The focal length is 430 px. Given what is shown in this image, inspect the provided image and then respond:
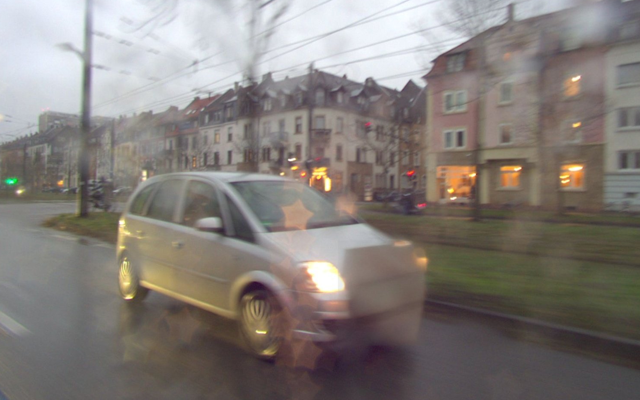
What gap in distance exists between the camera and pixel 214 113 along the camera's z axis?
71150 millimetres

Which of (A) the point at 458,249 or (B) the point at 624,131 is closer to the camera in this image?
(A) the point at 458,249

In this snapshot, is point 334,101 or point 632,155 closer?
point 632,155

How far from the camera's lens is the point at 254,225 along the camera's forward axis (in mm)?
5482

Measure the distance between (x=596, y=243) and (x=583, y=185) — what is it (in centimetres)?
2491

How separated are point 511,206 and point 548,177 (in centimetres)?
515

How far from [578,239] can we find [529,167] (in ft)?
81.6

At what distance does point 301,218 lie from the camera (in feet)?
17.4

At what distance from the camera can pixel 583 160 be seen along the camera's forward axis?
3258 cm

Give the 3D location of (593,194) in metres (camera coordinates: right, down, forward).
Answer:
(20.69, -0.39, 32.21)

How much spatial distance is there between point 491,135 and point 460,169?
4.42 metres

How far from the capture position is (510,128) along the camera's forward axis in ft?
116

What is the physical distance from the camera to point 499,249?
9.77 m

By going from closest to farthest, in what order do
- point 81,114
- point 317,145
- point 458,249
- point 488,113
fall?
1. point 458,249
2. point 81,114
3. point 488,113
4. point 317,145

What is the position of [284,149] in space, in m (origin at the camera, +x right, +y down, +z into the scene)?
(-4.64, -6.50, 56.38)

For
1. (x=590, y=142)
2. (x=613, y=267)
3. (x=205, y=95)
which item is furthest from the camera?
(x=590, y=142)

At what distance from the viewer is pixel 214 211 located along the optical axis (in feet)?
14.2

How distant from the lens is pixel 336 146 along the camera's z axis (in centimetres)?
5468

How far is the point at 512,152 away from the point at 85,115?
31.5 m

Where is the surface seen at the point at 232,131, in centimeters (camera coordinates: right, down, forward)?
(-1332, -1017, 6516)

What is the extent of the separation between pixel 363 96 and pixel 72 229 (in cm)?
4862

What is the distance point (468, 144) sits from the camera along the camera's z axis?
39.0 m

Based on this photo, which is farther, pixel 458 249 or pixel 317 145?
pixel 317 145
